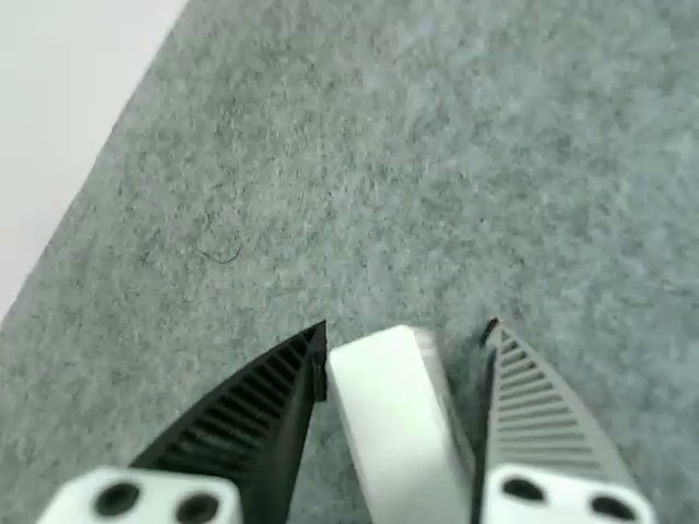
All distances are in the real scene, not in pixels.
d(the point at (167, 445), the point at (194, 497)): 1.5 cm
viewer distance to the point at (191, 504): 7.2 cm
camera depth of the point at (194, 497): 7.2 cm
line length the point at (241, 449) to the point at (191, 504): 1.6 cm
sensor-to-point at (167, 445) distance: 8.5 cm
